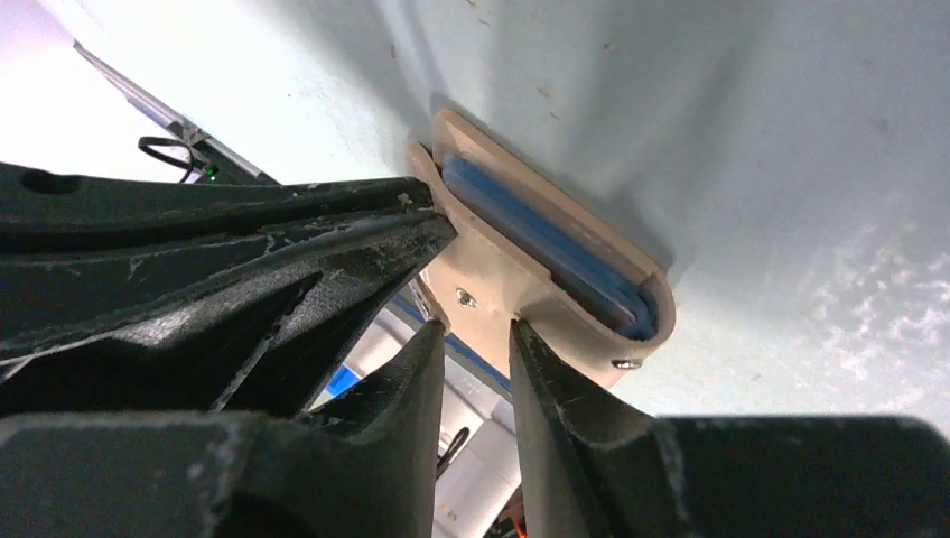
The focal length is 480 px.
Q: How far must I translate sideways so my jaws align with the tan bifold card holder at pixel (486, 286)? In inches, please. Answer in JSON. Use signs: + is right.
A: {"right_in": 0.1}
